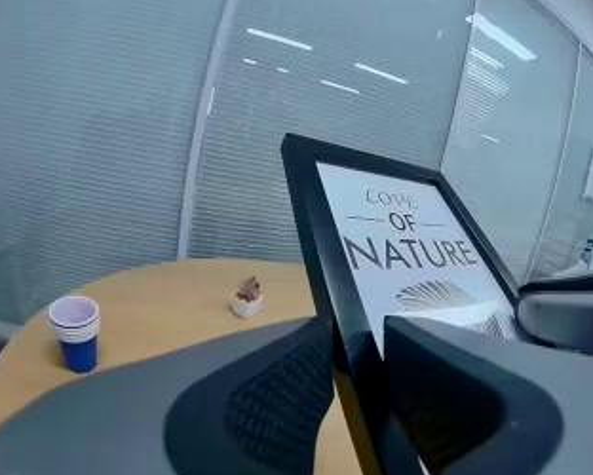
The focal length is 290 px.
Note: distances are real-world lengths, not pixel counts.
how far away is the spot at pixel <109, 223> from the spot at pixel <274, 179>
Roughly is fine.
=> 69 cm
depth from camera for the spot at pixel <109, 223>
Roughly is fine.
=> 110 cm
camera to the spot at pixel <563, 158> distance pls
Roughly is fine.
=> 144 cm
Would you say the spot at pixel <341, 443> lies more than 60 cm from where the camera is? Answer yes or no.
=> No
